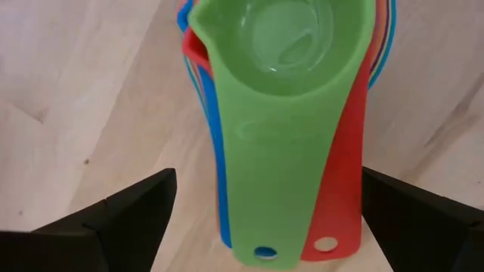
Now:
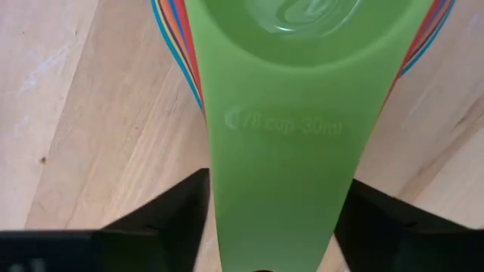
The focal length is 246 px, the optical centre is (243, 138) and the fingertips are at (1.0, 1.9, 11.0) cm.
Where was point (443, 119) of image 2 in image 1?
[415, 138]
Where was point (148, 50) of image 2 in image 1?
[178, 76]
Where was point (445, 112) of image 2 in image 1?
[417, 132]
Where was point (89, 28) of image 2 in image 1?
[133, 60]
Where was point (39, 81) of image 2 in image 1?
[90, 99]
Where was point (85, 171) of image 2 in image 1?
[119, 171]
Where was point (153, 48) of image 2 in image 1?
[181, 75]
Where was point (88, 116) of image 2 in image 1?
[126, 127]
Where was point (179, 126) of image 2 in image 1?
[197, 136]
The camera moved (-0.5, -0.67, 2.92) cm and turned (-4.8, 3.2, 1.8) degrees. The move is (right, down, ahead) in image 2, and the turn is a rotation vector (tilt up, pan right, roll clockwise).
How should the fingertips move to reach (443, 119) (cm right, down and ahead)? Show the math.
In image 1: (415, 138)
Lens distortion: small
With the camera's turn undone = (415, 138) rotated by (4.8, -3.2, -1.8) degrees = (396, 113)
Shift in x = 396 - 443 = -47 px
Pixels from centre = 396 - 243 = 153 px
Depth = (focal length * move right - pixels from centre * move ahead) / shift = (246 * (-0.5) - 153 * 2.92) / (-47) = (-123 - 446.76) / (-47) = -569.76 / (-47) = 12.1 cm
Right of the camera ≈ 10.0 cm
Down from the camera ≈ -0.9 cm
Offset = (right, down, depth) - fingertips = (10.0, -0.9, 12.1) - (1.0, 1.9, 11.0) = (9.0, -2.8, 1.1) cm
Between the fingers? no
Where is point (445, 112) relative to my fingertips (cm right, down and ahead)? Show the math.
In image 1: (417, 132)
Lens distortion: small
With the camera's turn undone = (417, 132) rotated by (4.8, -3.2, -1.8) degrees = (398, 107)
Shift in x = 398 - 445 = -47 px
Pixels from centre = 398 - 243 = 155 px
Depth = (focal length * move right - pixels from centre * move ahead) / shift = (246 * (-0.5) - 155 * 2.92) / (-47) = (-123 - 452.6) / (-47) = -575.6 / (-47) = 12.2 cm
Right of the camera ≈ 10.2 cm
Down from the camera ≈ -1.3 cm
Offset = (right, down, depth) - fingertips = (10.2, -1.3, 12.2) - (1.0, 1.9, 11.0) = (9.2, -3.2, 1.2) cm
Between the fingers? no
